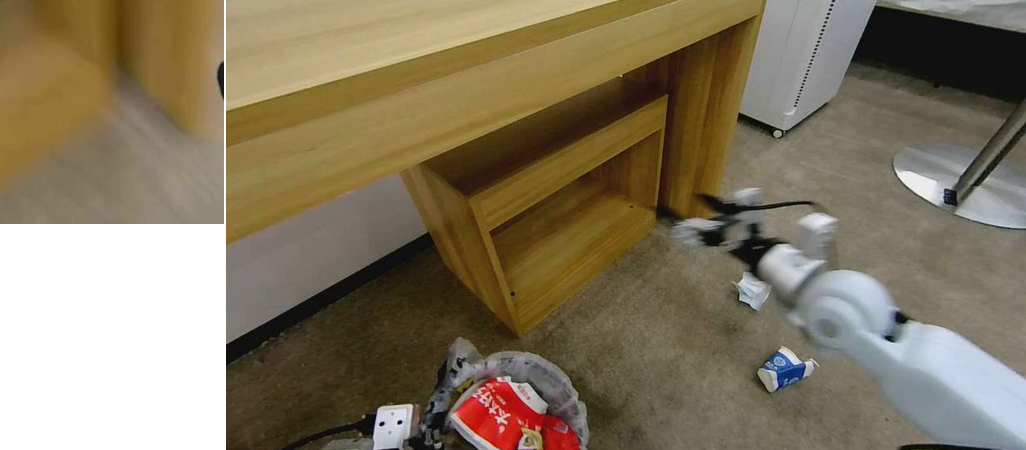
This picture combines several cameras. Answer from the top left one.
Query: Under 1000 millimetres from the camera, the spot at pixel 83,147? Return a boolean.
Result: True
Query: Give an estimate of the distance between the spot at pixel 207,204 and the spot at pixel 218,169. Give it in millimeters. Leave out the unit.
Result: 65
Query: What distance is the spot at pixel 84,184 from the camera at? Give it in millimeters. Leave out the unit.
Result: 659
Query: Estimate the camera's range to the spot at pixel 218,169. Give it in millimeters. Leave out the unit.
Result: 663
